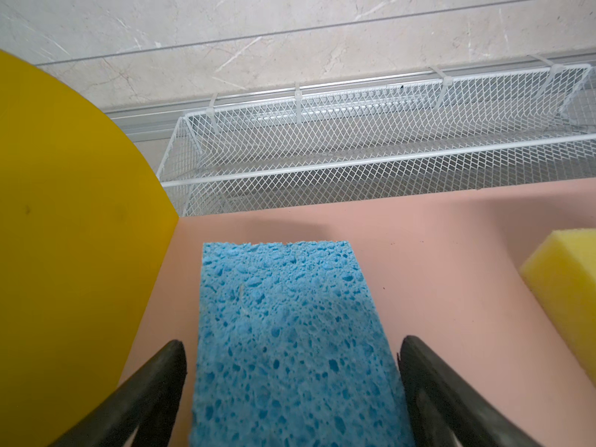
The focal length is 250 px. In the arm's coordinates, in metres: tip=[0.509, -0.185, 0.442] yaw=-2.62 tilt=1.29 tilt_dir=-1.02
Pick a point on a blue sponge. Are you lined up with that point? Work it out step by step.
Blue sponge: at (297, 292)
Where the gripper would land if lowered vertically: (293, 355)
Offset right in the picture ≈ 0.003 m
Offset up in the picture ≈ 0.019 m
Picture right, in the arm's axes = (cos(yaw), sin(yaw)) = (cos(-2.62), sin(-2.62)) = (-0.867, -0.498)
Picture up, in the arm's axes = (-sin(yaw), cos(yaw)) = (0.498, -0.867)
Move = offset right * picture right + offset up * picture up = 0.003 * (-0.867, -0.498) + 0.019 * (0.498, -0.867) = (0.007, -0.018) m
Goal = tip + move = (0.509, -0.185) + (0.007, -0.018) = (0.516, -0.203) m
Length of the move = sqrt(0.007^2 + (-0.018)^2) = 0.019 m
Lined up (within 0.02 m)? 0.019 < 0.02, so yes
